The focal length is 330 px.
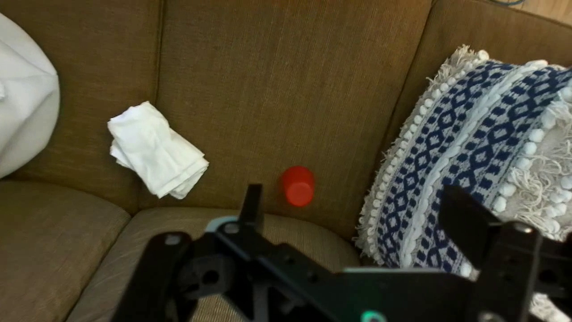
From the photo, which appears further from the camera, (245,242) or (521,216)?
(521,216)

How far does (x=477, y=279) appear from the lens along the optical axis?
0.273ft

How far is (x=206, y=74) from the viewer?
0.701m

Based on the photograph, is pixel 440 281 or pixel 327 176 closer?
pixel 440 281

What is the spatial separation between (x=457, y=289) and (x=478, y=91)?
56.0 centimetres

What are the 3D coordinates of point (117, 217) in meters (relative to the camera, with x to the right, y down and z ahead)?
(-0.380, 0.124, 0.732)

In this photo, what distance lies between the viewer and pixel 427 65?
2.319 ft

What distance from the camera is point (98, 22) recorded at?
0.670 metres

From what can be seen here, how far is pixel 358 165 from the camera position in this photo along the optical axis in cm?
75.3

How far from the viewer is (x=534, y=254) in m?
0.096

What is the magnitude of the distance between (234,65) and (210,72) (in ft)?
0.179

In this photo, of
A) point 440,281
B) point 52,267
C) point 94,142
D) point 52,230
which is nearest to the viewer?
point 440,281

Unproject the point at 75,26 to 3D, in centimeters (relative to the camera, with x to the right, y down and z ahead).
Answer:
(-43.4, -27.6, 66.9)

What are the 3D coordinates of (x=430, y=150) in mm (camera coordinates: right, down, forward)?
(260, -22, 599)

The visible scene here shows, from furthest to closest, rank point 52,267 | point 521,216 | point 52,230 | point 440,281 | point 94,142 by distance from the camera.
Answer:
point 94,142
point 52,230
point 52,267
point 521,216
point 440,281

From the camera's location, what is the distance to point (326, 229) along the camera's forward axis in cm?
78.4

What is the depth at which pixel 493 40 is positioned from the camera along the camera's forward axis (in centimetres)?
69.2

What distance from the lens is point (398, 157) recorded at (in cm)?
66.3

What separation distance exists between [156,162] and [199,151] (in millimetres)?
89

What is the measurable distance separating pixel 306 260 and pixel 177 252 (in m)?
0.040

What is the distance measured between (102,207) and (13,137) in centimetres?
21.2

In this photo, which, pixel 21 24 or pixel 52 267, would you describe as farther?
pixel 21 24

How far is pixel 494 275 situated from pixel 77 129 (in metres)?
0.823
